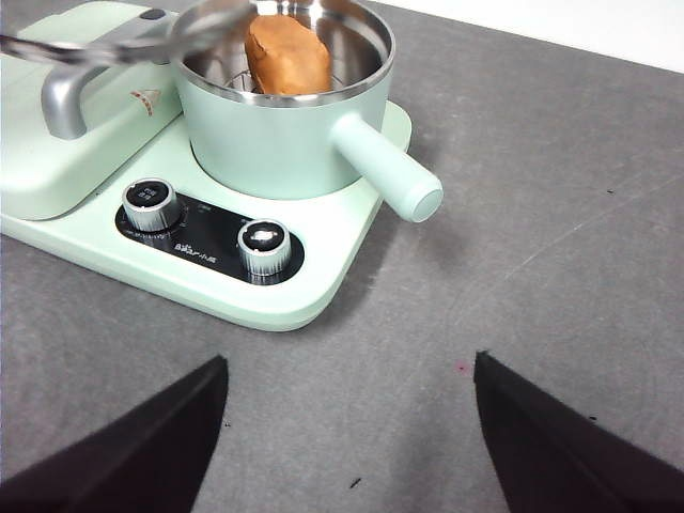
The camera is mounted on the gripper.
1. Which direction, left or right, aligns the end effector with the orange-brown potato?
Left.
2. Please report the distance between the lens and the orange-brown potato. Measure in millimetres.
337 mm.
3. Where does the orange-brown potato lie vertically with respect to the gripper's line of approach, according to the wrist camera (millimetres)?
Up by 79 mm.
